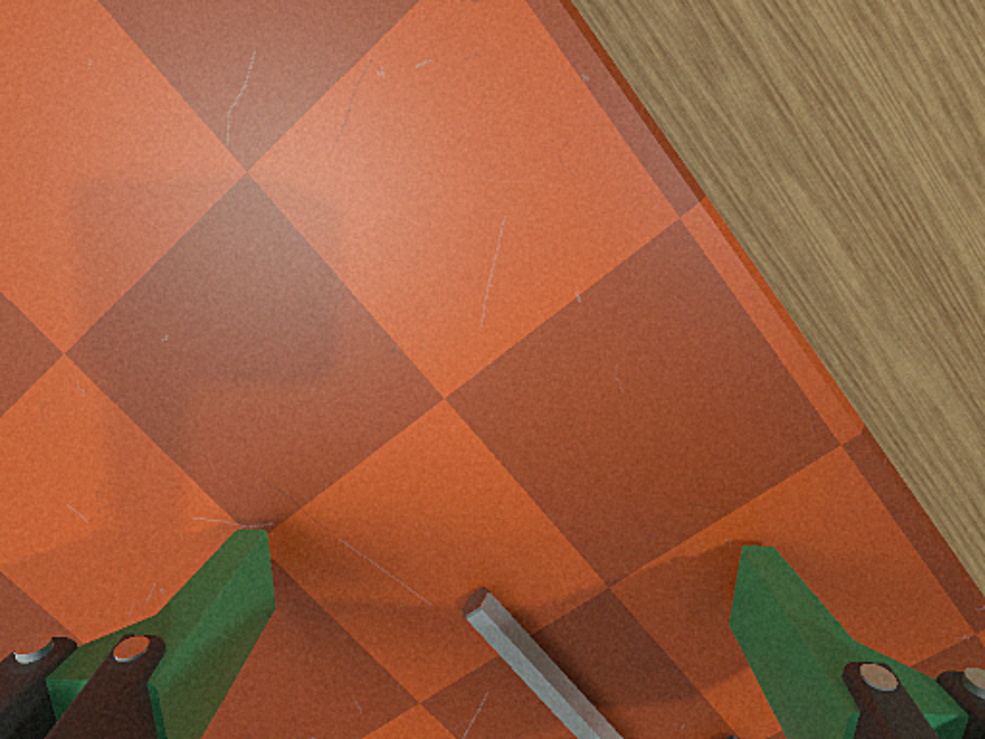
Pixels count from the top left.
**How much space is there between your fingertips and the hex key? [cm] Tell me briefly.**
roughly 2.2 cm

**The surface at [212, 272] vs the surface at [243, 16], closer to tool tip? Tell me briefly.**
Should be the surface at [212, 272].

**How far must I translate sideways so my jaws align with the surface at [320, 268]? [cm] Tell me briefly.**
Something like 3.5 cm to the left.

